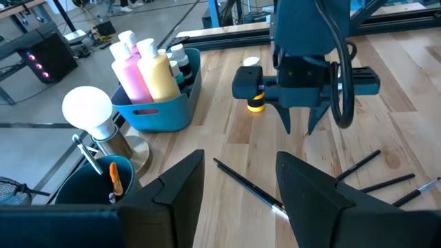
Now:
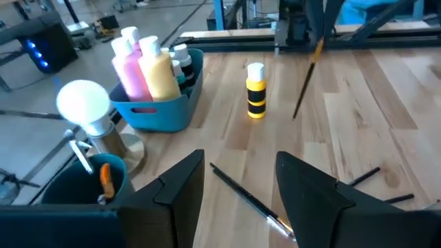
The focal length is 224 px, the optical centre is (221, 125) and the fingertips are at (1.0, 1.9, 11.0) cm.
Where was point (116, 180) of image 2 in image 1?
[124, 179]
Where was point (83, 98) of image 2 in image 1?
[87, 104]
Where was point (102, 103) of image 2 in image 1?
[105, 108]
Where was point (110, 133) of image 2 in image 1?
[115, 136]
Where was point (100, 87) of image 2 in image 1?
[102, 92]
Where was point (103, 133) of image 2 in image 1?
[108, 136]
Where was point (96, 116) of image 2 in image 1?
[101, 120]
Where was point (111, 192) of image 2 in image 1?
[120, 190]
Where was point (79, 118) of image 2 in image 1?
[84, 124]
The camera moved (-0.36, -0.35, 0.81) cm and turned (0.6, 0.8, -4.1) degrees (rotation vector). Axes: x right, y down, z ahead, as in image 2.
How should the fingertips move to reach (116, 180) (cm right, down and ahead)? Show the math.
Same point in image 1: (124, 179)
Lens distortion: small
Without the rotation = (124, 179) rotated by (-0.6, -0.8, 4.1) degrees = (116, 175)
Parallax in y = 175 − 180 = -5 px, too small to triangulate
Depth ≈ 24.5 cm
Right of the camera = (x − centre x) × depth / focal length = (116 − 221) × 24.5 / 224 = -11.5 cm
Down from the camera = (y − centre y) × depth / focal length = (180 − 125) × 24.5 / 224 = 6.0 cm
From the fingertips = (right, down, depth) − fingertips = (-11.5, 6.0, 24.5) − (1.0, 1.9, 11.0) = (-12.5, 4.1, 13.5) cm
Would closing now pinch that exact spot? no
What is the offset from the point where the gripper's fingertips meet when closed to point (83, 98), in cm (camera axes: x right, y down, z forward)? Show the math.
Same point in image 1: (87, 104)
Lens distortion: small
Without the rotation = (87, 104) rotated by (-0.6, -0.8, 4.1) degrees = (85, 96)
Parallax in x = 85 − 83 = 2 px, too small to triangulate
Depth ≈ 27.5 cm
Right of the camera ≈ -17.2 cm
Down from the camera ≈ -3.3 cm
From the fingertips = (right, down, depth) − fingertips = (-17.2, -3.3, 27.5) − (1.0, 1.9, 11.0) = (-18.2, -5.2, 16.5) cm
Would closing now pinch that exact spot? no
